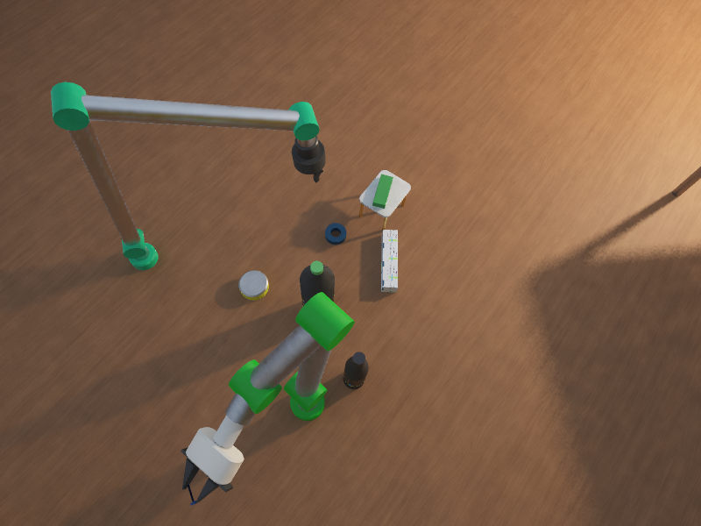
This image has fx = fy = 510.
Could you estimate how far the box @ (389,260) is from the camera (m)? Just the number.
1.52
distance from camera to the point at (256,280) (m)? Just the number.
1.47
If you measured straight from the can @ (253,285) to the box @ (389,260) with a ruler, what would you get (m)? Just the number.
0.41
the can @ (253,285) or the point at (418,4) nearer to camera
can @ (253,285)
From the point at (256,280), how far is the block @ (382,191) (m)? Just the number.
0.45
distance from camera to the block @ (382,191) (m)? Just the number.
1.51
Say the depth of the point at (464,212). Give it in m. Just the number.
1.64
